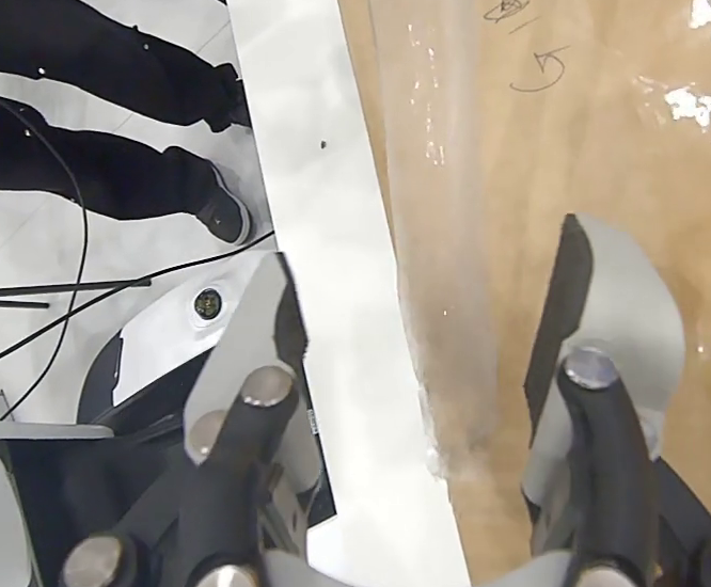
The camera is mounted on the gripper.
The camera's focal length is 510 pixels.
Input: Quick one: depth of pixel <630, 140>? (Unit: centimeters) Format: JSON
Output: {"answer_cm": 13.1}
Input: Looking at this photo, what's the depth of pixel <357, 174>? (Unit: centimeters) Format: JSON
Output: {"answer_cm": 38.0}
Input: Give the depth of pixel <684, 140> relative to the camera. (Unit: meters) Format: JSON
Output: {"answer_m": 0.121}
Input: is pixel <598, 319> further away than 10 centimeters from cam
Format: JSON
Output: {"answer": false}
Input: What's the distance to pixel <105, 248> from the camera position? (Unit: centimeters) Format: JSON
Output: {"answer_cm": 145.0}
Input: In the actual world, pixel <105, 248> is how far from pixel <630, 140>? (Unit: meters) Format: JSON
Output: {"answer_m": 1.512}
